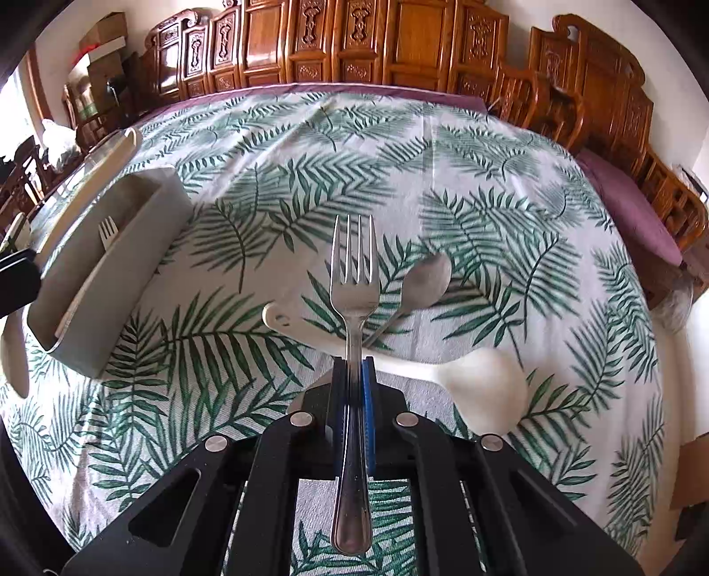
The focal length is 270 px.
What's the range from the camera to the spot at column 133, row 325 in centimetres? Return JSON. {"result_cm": 16.9}
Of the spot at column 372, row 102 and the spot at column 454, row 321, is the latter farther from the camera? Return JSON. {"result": false}
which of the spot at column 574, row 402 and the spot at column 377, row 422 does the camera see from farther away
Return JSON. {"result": "spot at column 574, row 402"}
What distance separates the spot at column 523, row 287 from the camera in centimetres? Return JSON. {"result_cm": 18.7}
